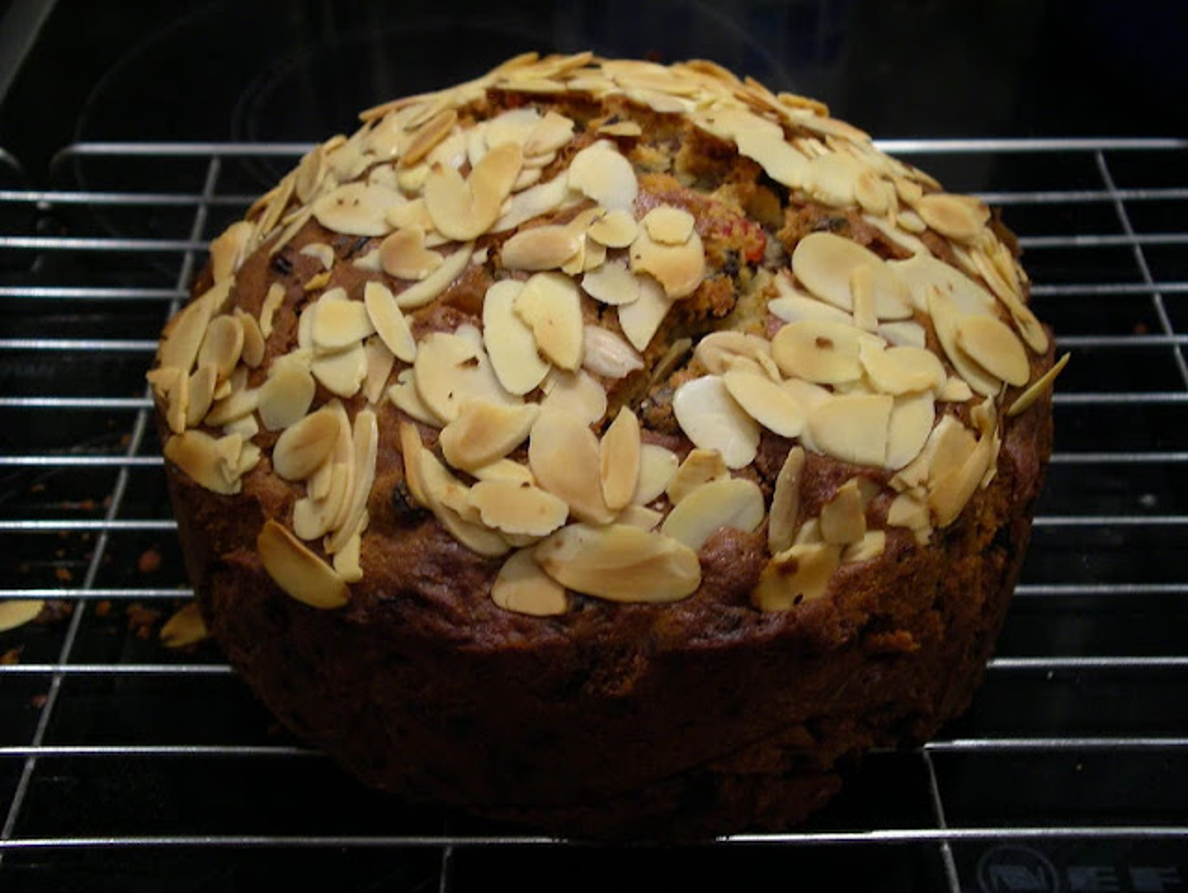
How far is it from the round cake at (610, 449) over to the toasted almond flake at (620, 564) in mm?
Roughly 16 millimetres.

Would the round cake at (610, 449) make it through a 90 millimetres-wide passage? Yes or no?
No.

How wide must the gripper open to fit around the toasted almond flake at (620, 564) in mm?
Roughly 10 millimetres.

